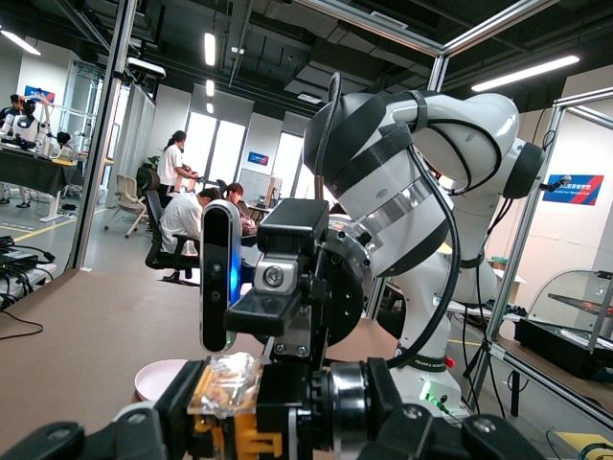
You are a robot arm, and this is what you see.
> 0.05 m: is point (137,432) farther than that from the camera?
Yep
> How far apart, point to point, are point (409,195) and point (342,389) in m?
~0.23 m
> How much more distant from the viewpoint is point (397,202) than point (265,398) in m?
~0.21 m
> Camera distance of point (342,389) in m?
~0.13 m
